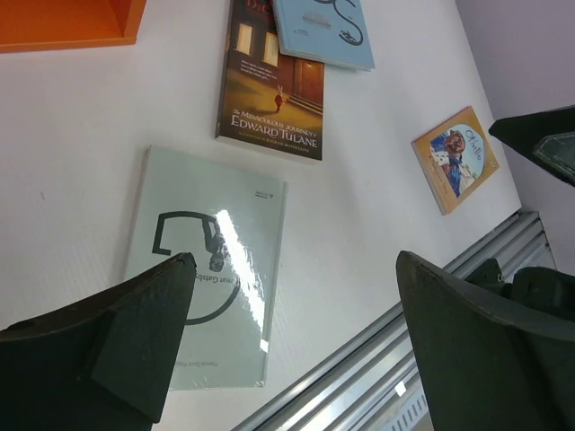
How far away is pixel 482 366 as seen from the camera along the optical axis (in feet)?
0.266

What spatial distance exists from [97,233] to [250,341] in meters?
0.183

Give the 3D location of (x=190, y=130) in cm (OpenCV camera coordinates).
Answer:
(-10.6, -8.9, 36.5)

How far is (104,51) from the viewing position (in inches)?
13.03

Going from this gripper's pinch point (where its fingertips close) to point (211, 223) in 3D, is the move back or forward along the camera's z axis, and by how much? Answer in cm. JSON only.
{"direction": "forward", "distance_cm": 19.7}

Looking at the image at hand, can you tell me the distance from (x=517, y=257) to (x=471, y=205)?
163mm

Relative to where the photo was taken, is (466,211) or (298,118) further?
(466,211)

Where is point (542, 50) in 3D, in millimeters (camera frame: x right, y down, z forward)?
(449, -297, 623)

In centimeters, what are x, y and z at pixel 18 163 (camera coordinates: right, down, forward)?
(-22.6, -4.3, 28.6)

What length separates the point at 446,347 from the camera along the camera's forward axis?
101 mm

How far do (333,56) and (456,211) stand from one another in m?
0.333

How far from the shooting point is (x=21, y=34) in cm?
29.0

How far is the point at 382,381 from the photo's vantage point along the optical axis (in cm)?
45.9

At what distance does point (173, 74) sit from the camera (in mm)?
363

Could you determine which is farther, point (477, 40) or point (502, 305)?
point (477, 40)

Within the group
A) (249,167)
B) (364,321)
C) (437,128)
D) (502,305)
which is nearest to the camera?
(502,305)

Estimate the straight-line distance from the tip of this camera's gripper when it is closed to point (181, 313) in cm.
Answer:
4.9

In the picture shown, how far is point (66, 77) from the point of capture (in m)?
0.312

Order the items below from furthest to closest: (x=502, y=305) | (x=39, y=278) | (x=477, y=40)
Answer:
(x=477, y=40), (x=39, y=278), (x=502, y=305)

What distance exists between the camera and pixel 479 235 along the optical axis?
2.026 ft

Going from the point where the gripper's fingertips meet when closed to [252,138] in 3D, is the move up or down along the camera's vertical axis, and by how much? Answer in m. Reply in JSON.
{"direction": "up", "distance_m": 0.104}

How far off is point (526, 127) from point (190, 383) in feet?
1.244

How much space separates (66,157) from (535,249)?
81.4cm

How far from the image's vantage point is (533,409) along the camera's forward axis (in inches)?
2.59

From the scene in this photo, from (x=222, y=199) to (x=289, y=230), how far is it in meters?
0.093

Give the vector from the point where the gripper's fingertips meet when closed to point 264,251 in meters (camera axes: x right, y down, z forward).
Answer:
(-0.031, 0.020, 0.236)

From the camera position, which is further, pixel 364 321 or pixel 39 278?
pixel 364 321
